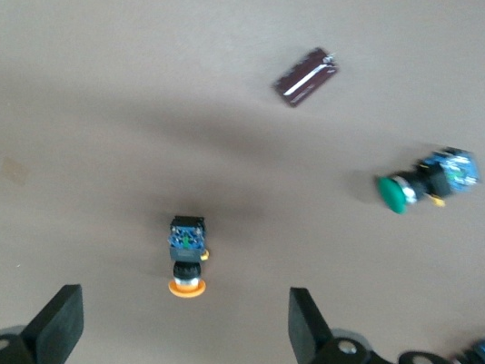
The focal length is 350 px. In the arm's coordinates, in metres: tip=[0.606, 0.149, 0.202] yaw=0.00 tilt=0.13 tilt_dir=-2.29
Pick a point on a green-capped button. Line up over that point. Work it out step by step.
Green-capped button: pixel (419, 185)
Going straight down, the gripper lands at: (216, 181)
Error right in the picture ≈ 0.190 m
Error up in the picture ≈ 0.005 m
Picture right, in the arm's axes = (cos(yaw), sin(yaw)) = (cos(0.00), sin(0.00)) = (1.000, 0.000)
Picture up, in the arm's axes = (-sin(yaw), cos(yaw)) = (0.000, 1.000)
Move = error right * picture right + error up * picture up = 0.190 * (1.000, 0.000) + 0.005 * (0.000, 1.000) = (0.190, 0.005) m
Target = tip + move = (0.606, 0.149) + (0.190, 0.005) = (0.796, 0.154) m
Length of the move = sqrt(0.190^2 + 0.005^2) = 0.190 m
Lined up before the move (within 0.02 m)? 0.190 >= 0.02, so no
